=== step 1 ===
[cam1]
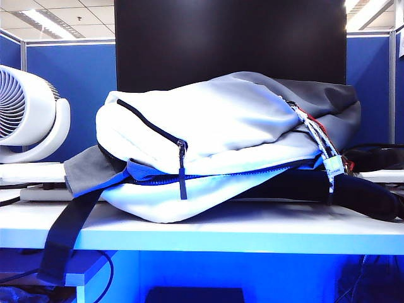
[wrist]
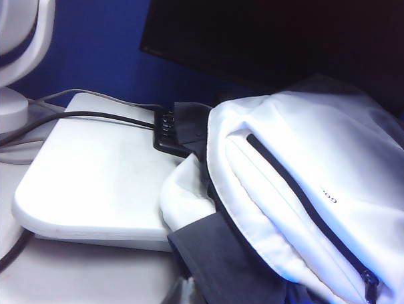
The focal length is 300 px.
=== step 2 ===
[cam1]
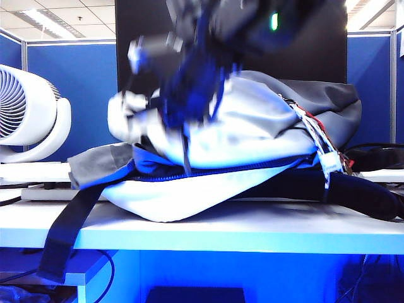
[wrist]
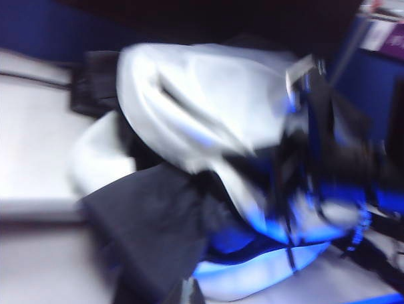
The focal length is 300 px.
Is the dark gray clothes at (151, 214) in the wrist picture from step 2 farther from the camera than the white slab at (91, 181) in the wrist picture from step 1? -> no
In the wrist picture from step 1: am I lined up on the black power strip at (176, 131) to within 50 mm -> no
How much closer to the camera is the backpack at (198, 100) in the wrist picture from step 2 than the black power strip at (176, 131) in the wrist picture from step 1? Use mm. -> 121 mm
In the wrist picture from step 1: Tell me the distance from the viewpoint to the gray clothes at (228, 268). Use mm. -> approximately 272 mm
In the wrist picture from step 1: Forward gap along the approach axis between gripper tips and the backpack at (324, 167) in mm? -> approximately 199 mm
